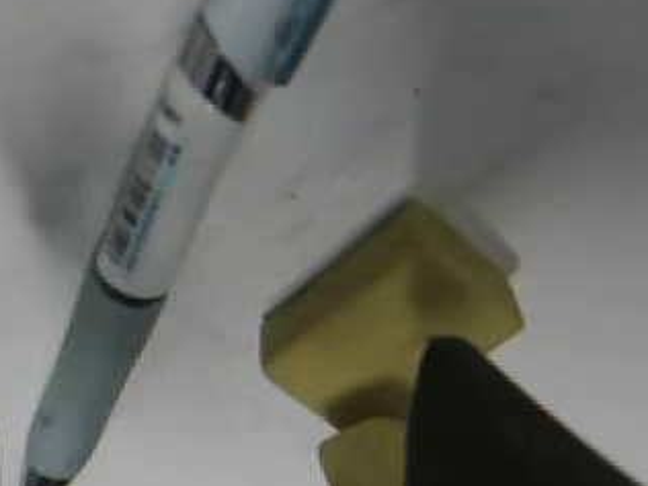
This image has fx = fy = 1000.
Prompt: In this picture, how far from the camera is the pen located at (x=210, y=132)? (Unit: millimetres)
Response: roughly 135 mm

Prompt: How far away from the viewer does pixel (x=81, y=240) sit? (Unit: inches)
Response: roughly 6 in

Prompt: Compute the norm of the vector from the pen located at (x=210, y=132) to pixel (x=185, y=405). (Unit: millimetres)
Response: roughly 54 mm

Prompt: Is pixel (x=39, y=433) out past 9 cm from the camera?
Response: yes

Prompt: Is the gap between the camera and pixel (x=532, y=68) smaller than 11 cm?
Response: no

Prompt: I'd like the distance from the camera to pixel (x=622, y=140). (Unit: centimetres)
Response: roughly 15 cm

